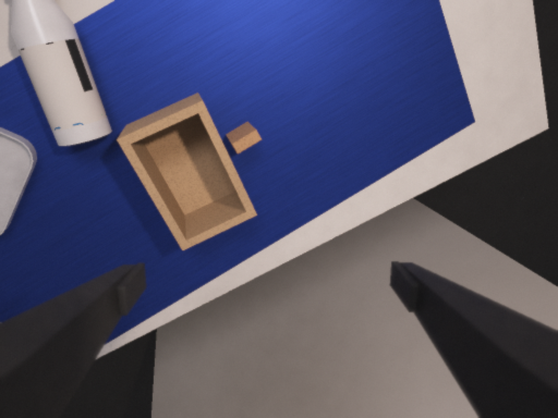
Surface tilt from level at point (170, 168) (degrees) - 0 deg
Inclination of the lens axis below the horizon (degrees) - 65 deg
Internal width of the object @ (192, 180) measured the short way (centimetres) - 6.8 cm
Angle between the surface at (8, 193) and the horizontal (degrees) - 0 deg
